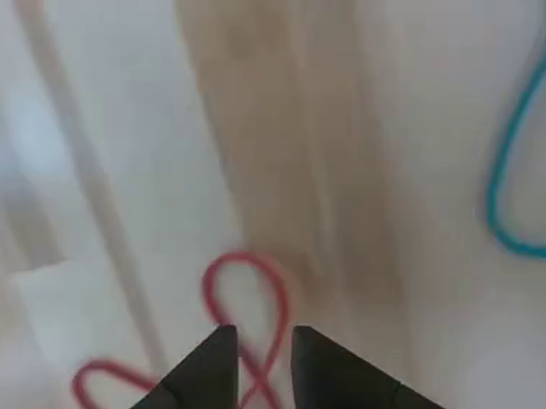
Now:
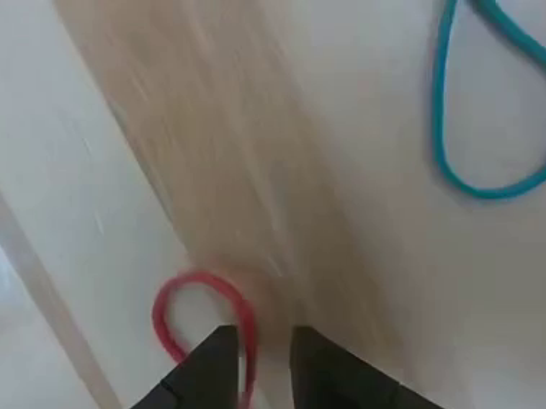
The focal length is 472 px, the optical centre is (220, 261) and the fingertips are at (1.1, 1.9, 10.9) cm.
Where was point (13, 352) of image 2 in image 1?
[78, 281]
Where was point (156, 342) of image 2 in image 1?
[199, 300]
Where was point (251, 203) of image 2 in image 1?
[306, 206]
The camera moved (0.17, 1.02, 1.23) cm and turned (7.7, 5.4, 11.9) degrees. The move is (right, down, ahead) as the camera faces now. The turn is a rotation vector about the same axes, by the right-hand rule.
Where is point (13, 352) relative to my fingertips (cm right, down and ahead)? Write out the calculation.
Same point in image 1: (78, 281)
Lens distortion: small
With the camera's turn undone = (78, 281) rotated by (-7.7, -5.4, -11.9) degrees = (39, 382)
Shift in y = 382 - 352 = 30 px
Pixels from centre = 382 - 261 = 121 px
Depth = (focal length · move down - pixels from centre · move ahead) / shift = (472 · 1.02 - 121 · 1.23) / 30 = (481.44 - 148.83) / 30 = 332.61 / 30 = 11.1 cm
Right of the camera = (x - centre x) · depth / focal length = (13 - 220) · 11.1 / 472 = -4.9 cm
Down from the camera = (y - centre y) · depth / focal length = (352 - 261) · 11.1 / 472 = 2.1 cm
From the fingertips = (right, down, depth) - fingertips = (-4.9, 2.1, 11.1) - (1.1, 1.9, 10.9) = (-6.0, 0.2, 0.2) cm
Is that point where the fingertips would close? no
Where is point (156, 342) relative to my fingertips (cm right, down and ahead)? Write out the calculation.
Same point in image 1: (199, 300)
Lens distortion: small
With the camera's turn undone = (199, 300) rotated by (-7.7, -5.4, -11.9) degrees = (169, 373)
Shift in y = 373 - 342 = 31 px
Pixels from centre = 373 - 261 = 112 px
Depth = (focal length · move down - pixels from centre · move ahead) / shift = (472 · 1.02 - 112 · 1.23) / 31 = (481.44 - 137.76) / 31 = 343.68 / 31 = 11.1 cm
Right of the camera = (x - centre x) · depth / focal length = (156 - 220) · 11.1 / 472 = -1.5 cm
Down from the camera = (y - centre y) · depth / focal length = (342 - 261) · 11.1 / 472 = 1.9 cm
From the fingertips = (right, down, depth) - fingertips = (-1.5, 1.9, 11.1) - (1.1, 1.9, 10.9) = (-2.6, 0.0, 0.2) cm
Is that point where the fingertips would close? maybe
